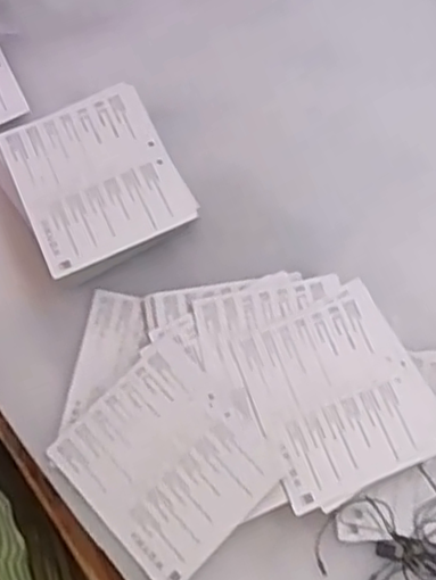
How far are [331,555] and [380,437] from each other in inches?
2.63

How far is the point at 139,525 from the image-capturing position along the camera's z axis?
0.424 m

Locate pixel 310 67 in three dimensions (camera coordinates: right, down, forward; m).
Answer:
(0.066, -0.159, 0.517)

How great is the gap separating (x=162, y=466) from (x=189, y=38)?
28.0 cm

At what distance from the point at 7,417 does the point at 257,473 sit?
14.2cm

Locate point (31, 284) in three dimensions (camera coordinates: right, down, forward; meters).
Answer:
(-0.111, -0.005, 0.460)

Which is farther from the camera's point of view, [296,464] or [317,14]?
[317,14]

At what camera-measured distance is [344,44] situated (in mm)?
514

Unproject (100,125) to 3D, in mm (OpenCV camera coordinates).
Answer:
(-73, -103, 461)

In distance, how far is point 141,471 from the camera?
429 millimetres

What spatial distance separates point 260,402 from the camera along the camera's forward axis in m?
0.439

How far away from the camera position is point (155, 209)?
0.449m

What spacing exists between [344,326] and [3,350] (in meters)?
0.199

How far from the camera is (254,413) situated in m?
0.437

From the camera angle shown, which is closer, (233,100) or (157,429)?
(157,429)

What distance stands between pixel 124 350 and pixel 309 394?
10.8 centimetres

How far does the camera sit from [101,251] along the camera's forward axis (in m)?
0.434

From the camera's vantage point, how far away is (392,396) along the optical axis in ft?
1.459

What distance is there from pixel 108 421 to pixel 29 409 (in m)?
0.046

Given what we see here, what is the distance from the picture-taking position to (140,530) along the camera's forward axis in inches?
16.68

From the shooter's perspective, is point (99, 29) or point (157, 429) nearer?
point (157, 429)
